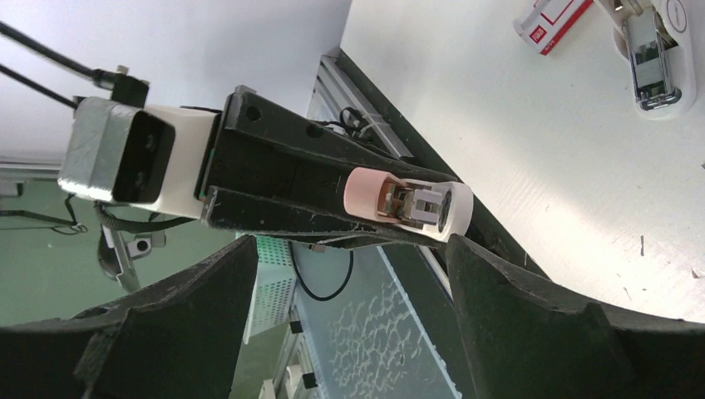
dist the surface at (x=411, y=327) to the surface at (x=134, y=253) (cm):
72.9
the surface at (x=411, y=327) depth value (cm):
42.3
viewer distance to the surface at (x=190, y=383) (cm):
8.7
